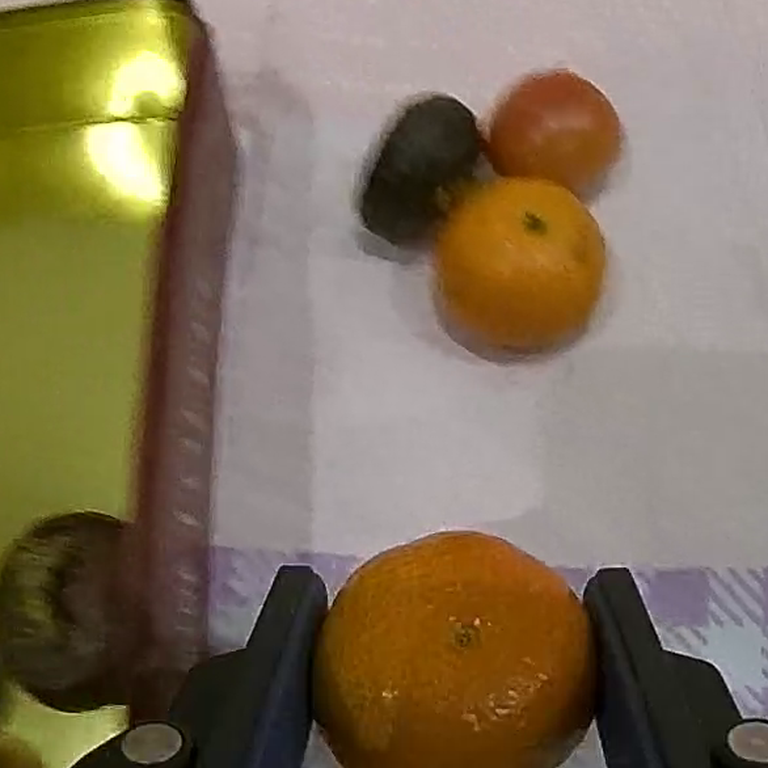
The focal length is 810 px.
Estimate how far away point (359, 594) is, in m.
0.106
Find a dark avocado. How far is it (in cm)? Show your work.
Location: (429, 152)
Endpoints: (374, 234), (462, 103)
Apparent size = sqrt((462 - 374)**2 + (234 - 103)**2) = 158 px
True size ~ 3.7 cm
Distance = focal length * true size / apparent size = 810 * 3.7 / 158 = 19.0 cm
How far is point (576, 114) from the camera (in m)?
0.183
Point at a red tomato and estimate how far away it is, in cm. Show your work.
Location: (552, 129)
Endpoints: (493, 113), (620, 144)
Apparent size = sqrt((620 - 493)**2 + (144 - 113)**2) = 131 px
True size ~ 3.2 cm
Distance = focal length * true size / apparent size = 810 * 3.2 / 131 = 19.8 cm
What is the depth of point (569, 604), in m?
0.107
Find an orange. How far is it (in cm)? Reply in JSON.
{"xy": [450, 649], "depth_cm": 9.8}
